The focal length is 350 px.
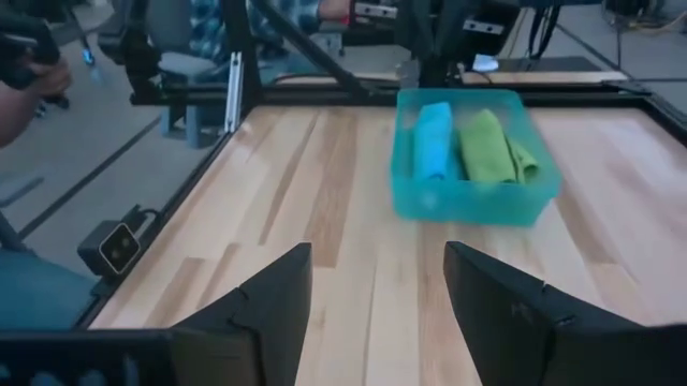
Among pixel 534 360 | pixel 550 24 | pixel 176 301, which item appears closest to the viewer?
pixel 534 360

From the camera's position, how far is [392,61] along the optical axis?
2.751 feet

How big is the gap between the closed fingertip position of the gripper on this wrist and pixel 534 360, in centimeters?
5.2

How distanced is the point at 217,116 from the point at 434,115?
43.9 centimetres

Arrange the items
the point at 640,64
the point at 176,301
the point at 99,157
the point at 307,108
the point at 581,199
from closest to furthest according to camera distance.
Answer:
the point at 176,301 → the point at 581,199 → the point at 307,108 → the point at 99,157 → the point at 640,64

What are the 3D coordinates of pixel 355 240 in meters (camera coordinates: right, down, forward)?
(0.012, 0.053, 0.402)

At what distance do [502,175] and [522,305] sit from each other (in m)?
0.382

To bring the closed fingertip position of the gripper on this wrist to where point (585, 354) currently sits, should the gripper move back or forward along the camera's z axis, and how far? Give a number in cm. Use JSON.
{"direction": "back", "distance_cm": 5.6}

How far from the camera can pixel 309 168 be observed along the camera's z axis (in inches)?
20.52

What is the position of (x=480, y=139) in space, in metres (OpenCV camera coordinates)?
(0.186, -0.075, 0.478)

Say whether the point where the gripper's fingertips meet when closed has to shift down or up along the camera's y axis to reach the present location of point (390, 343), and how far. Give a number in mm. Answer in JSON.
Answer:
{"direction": "down", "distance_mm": 112}

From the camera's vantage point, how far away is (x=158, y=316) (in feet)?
1.097

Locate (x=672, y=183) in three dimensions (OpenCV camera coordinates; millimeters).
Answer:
(432, -14, 455)

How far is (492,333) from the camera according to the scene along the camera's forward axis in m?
0.079

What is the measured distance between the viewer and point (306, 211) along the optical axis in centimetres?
44.7

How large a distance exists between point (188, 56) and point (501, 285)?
124.7cm

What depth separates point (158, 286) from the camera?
1.188 ft

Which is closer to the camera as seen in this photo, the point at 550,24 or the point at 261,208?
the point at 261,208

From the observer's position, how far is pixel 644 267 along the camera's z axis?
354 mm

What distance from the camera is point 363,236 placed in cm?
40.8

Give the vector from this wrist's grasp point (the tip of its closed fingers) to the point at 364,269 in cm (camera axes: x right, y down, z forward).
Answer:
(1.0, 6.1, 26.0)

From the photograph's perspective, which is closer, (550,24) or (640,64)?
(550,24)

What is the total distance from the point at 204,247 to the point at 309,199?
14.2cm

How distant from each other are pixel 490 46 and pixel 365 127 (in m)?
0.249

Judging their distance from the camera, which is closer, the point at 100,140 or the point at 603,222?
the point at 603,222

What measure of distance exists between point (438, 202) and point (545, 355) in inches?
13.81

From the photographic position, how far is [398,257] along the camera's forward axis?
0.379 metres
